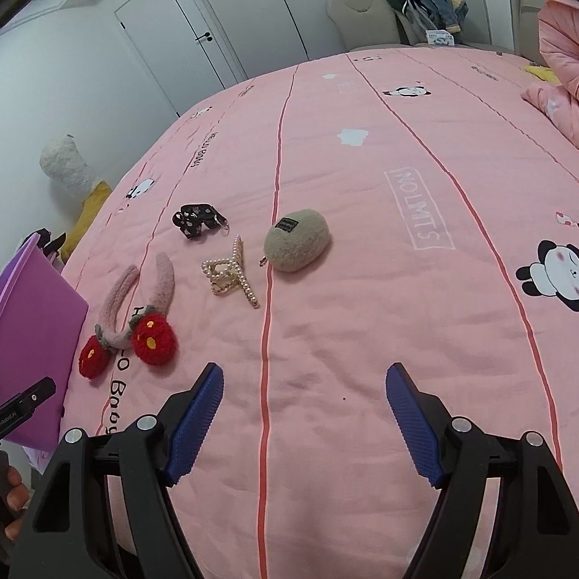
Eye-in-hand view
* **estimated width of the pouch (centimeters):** 7.4
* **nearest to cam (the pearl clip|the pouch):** pouch
